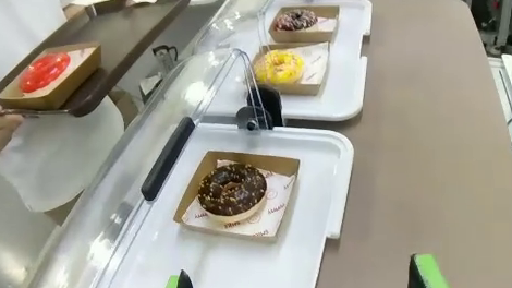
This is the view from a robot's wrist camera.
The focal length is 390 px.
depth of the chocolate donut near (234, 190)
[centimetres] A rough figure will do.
That's 52 centimetres.
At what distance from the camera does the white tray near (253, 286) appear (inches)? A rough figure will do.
Maybe 18 inches.
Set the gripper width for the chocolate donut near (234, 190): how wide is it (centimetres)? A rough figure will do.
That'd be about 9 centimetres.
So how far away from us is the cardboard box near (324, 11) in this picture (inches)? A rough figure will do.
About 35 inches.
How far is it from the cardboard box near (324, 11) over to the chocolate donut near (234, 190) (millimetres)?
Around 557 millimetres, point to point.
